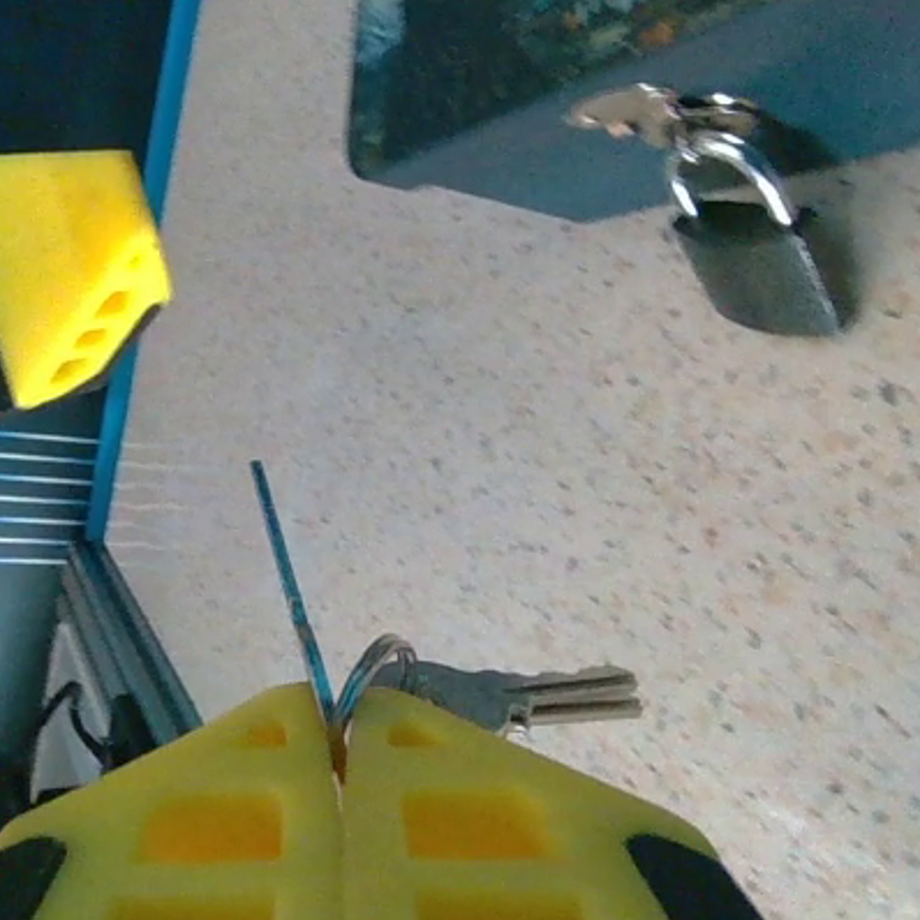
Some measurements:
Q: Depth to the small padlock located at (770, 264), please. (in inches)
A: 7.0 inches
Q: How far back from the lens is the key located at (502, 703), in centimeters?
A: 10.7 centimeters
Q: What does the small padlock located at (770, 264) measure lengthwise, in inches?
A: 1.9 inches
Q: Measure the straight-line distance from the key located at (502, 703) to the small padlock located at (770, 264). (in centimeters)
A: 11.7 centimeters
